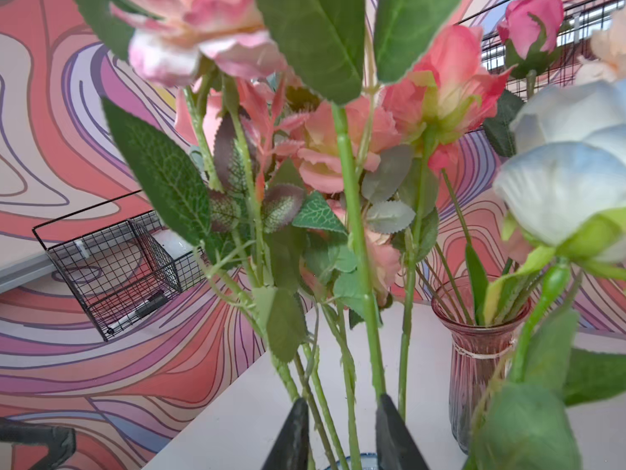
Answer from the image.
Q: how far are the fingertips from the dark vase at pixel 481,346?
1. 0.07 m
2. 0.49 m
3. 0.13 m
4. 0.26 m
4
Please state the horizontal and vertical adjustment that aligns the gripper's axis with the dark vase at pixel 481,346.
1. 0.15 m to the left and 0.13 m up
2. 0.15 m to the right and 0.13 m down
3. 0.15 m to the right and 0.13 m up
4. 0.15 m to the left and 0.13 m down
2
